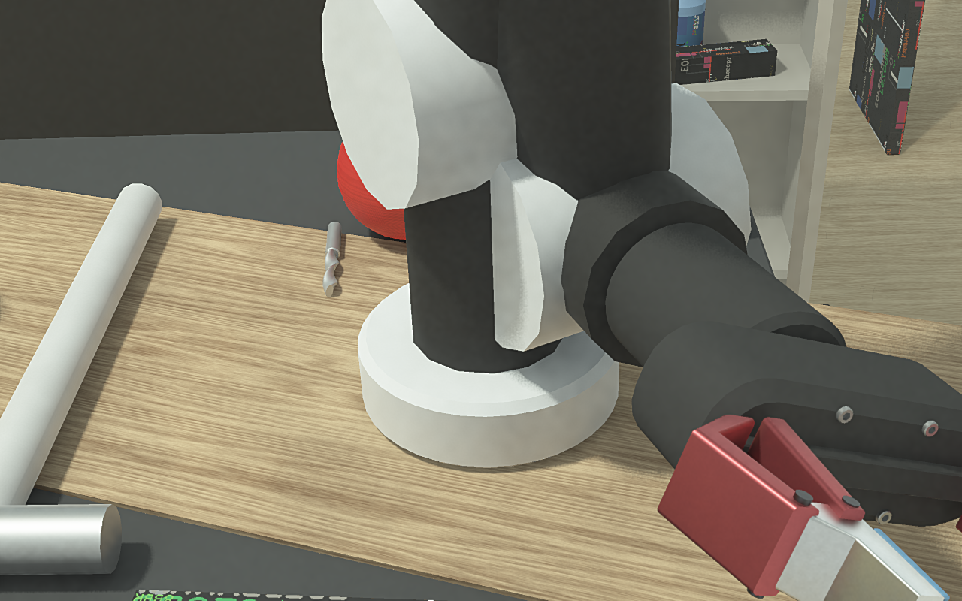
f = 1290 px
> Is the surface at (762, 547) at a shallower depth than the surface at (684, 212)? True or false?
True
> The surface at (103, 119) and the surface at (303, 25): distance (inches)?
Roughly 8.1 inches.
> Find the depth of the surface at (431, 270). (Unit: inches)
It's about 21.0 inches away.
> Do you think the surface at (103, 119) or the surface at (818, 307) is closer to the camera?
I'd say the surface at (818, 307).
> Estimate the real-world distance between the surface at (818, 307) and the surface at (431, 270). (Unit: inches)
roughly 8.8 inches
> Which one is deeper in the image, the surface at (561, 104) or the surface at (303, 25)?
That would be the surface at (303, 25).
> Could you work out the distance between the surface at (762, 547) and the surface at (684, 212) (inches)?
About 7.2 inches.
